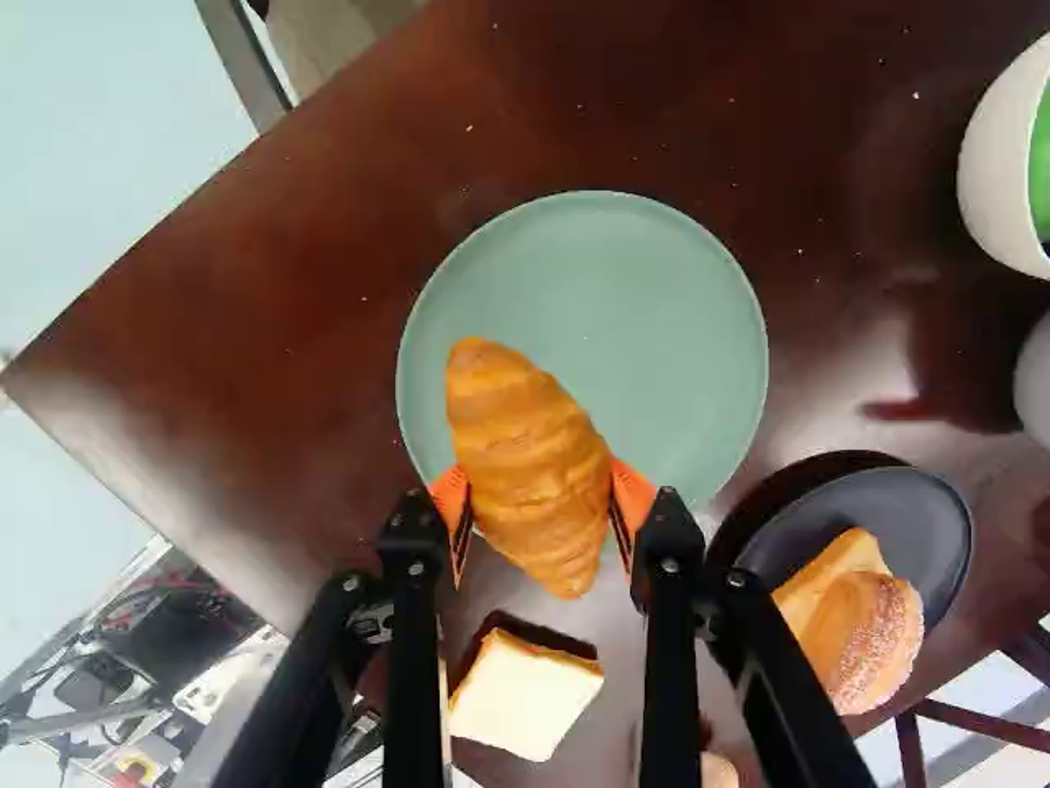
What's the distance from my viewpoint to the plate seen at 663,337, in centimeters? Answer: 27.5
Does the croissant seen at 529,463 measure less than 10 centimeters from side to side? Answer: yes
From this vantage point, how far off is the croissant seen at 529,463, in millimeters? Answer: 152
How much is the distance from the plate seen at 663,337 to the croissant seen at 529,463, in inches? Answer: 6.6
